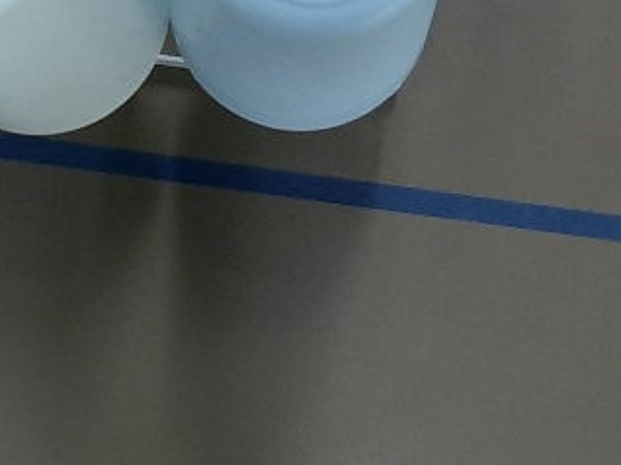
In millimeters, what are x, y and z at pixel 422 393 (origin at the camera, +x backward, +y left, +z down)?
(-346, -43, 62)

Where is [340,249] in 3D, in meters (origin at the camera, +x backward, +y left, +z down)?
(-0.344, -0.012, 0.006)

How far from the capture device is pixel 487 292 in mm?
344

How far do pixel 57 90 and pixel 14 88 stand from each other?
0.01 meters

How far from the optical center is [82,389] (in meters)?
0.35

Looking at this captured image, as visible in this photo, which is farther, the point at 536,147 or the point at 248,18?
the point at 536,147

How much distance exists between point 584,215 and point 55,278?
203mm

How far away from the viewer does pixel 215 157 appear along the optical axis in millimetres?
342

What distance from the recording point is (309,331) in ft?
1.13

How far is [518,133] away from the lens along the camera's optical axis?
342mm

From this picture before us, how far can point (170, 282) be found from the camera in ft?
1.13

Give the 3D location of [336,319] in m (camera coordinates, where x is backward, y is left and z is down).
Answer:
(-0.345, -0.010, 0.033)

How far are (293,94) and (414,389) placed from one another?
164 mm

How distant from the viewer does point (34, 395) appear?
0.35 metres

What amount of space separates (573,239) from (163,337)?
16.0 centimetres

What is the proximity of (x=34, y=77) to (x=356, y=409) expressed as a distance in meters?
0.19

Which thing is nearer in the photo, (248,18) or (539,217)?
(248,18)

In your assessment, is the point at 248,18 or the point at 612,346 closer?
the point at 248,18

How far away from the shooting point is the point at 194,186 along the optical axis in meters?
0.34

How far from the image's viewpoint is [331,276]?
0.34 m

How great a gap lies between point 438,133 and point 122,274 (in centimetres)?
13.2
